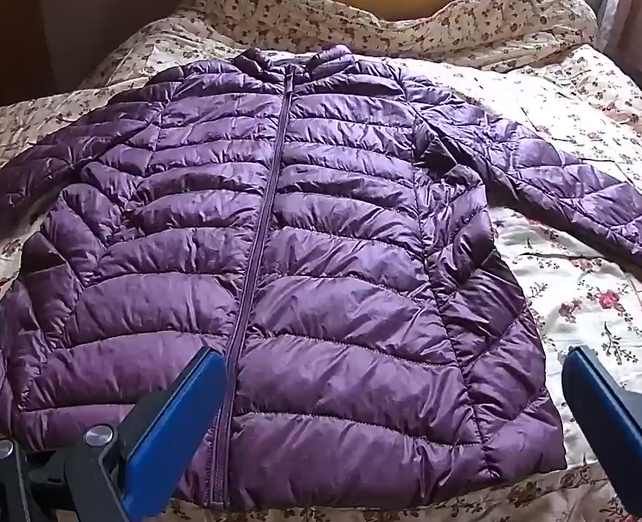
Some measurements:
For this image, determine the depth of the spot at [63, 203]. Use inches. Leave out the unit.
13.7

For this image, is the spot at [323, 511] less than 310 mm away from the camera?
Yes

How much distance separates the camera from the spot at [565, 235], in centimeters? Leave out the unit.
36.3

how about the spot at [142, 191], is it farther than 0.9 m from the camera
No

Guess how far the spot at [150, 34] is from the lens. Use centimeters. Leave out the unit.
81.6

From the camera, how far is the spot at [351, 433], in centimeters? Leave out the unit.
21.5

